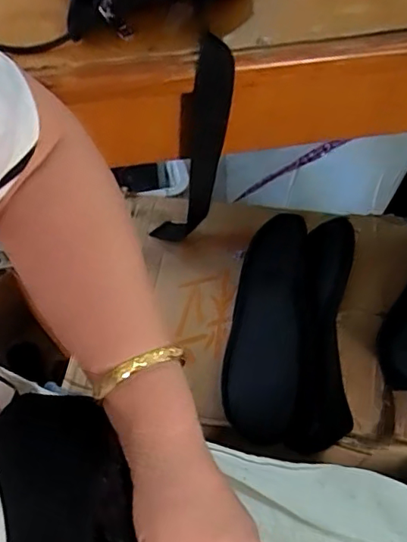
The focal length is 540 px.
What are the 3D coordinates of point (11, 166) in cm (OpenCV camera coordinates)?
(-10.1, -5.3, 29.5)

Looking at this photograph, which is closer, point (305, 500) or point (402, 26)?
point (305, 500)

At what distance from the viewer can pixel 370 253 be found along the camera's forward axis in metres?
0.669

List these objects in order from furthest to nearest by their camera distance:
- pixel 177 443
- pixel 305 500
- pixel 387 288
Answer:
1. pixel 387 288
2. pixel 305 500
3. pixel 177 443

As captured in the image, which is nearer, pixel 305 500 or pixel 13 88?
pixel 13 88

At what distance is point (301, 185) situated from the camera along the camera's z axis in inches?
39.76

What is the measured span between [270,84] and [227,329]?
0.874ft

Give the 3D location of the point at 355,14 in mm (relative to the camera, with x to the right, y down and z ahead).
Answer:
(126, -208, 468)

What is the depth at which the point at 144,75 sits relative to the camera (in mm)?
447

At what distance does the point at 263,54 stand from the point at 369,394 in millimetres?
359

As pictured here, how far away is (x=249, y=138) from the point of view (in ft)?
1.736

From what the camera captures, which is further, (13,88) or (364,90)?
(364,90)

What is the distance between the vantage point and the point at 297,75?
0.468 meters

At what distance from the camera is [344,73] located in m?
0.473

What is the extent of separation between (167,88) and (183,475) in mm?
312

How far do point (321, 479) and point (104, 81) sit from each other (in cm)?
35.9

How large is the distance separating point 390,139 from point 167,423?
778 millimetres

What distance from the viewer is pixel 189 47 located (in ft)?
1.465

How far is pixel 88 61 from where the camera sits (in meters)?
0.443

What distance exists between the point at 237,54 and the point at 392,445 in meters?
0.416

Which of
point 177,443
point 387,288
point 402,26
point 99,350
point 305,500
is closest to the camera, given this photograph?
point 177,443

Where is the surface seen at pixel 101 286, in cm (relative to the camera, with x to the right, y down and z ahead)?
(-5.9, 1.1, 31.5)

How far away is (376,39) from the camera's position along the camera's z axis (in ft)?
1.506
